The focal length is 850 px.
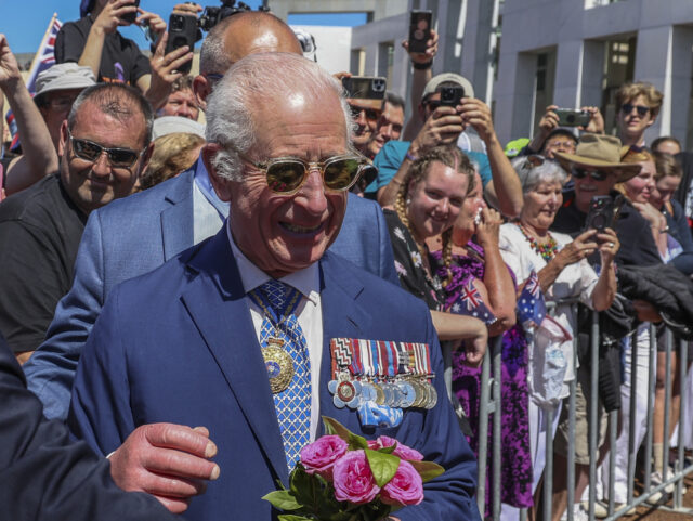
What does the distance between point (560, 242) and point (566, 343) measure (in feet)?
2.33

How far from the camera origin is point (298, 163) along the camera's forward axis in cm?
203

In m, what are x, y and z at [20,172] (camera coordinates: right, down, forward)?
(-1.57, -0.42, 4.11)

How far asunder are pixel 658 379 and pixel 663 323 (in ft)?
3.31

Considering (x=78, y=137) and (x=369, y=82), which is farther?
(x=369, y=82)

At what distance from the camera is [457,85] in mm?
5012

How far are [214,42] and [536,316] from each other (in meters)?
2.33

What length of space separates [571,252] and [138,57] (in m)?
3.13

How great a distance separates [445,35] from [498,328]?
22.1 meters

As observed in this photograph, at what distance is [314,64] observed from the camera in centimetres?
211

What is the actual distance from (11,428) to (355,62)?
110ft

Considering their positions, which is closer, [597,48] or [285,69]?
[285,69]

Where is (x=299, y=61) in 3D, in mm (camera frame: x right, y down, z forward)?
(-117, -495, 2121)

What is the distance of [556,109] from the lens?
21.4 ft

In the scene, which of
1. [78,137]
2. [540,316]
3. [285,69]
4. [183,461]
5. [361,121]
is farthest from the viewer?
[361,121]

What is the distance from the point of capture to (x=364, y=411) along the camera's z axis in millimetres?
2064

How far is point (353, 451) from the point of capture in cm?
172

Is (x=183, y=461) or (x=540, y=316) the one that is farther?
(x=540, y=316)

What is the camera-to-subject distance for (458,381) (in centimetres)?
412

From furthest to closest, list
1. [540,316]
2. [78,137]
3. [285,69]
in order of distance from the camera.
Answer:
[540,316], [78,137], [285,69]

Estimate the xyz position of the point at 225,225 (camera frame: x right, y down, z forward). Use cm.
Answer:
(-32, -9, 223)

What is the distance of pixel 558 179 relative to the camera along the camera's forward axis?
17.3ft

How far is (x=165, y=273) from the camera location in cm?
214
